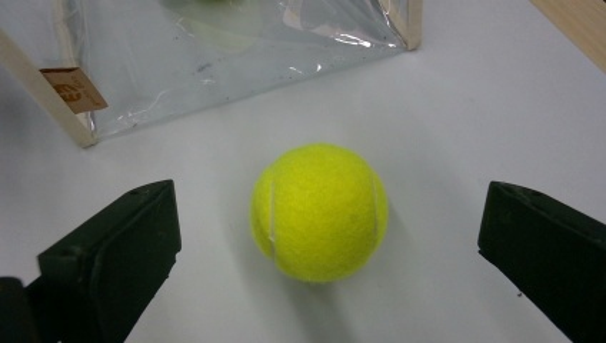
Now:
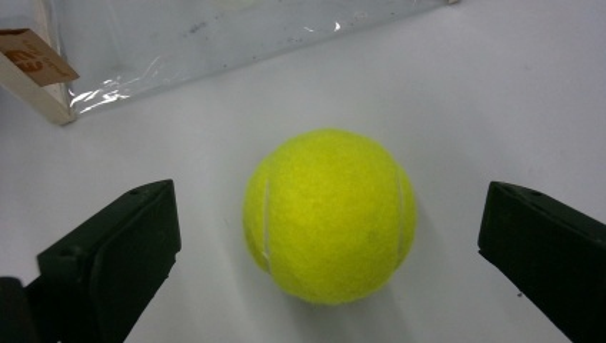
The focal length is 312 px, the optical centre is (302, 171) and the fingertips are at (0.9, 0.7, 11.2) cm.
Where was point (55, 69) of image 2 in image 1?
[90, 99]
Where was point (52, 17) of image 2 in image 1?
[81, 60]
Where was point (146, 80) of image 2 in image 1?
[161, 109]
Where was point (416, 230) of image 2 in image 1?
[387, 218]
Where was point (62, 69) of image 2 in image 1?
[96, 99]
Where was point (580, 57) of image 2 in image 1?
[512, 93]
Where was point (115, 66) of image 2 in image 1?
[133, 98]
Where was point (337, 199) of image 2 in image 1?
[327, 190]
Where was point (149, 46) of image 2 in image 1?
[163, 81]
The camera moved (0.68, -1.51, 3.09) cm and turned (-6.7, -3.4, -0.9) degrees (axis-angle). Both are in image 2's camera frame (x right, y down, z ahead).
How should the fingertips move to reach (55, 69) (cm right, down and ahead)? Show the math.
Same point in image 1: (90, 99)
Lens distortion: small
With the camera's turn undone = (90, 99) rotated by (6.7, 3.4, 0.9) degrees = (111, 60)
Shift in x = 111 - 55 = 56 px
Pixels from centre = 111 - 302 = -191 px
Depth = (focal length * move right - pixels from centre * move ahead) / shift = (312 * 0.68 - (-191) * 3.09) / 56 = (212.16 - (-590.19)) / 56 = 802.35 / 56 = 14.3 cm
Right of the camera ~ -11.5 cm
Down from the camera ~ -4.7 cm
Offset = (right, down, depth) - fingertips = (-11.5, -4.7, 14.3) - (0.9, 0.7, 11.2) = (-12.4, -5.4, 3.1) cm
Between the fingers? no
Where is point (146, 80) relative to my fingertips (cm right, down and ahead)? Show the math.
Same point in image 1: (161, 109)
Lens distortion: small
With the camera's turn undone = (161, 109) rotated by (6.7, 3.4, 0.9) degrees = (180, 70)
Shift in x = 180 - 146 = 34 px
Pixels from centre = 180 - 302 = -122 px
Depth = (focal length * move right - pixels from centre * move ahead) / shift = (312 * 0.68 - (-122) * 3.09) / 34 = (212.16 - (-376.98)) / 34 = 589.14 / 34 = 17.3 cm
Right of the camera = (x - centre x) * depth / focal length = (146 - 302) * 17.3 / 312 = -8.7 cm
Down from the camera = (y - centre y) * depth / focal length = (80 - 171) * 17.3 / 312 = -5.0 cm
Offset = (right, down, depth) - fingertips = (-8.7, -5.0, 17.3) - (0.9, 0.7, 11.2) = (-9.6, -5.7, 6.1) cm
Between the fingers? no
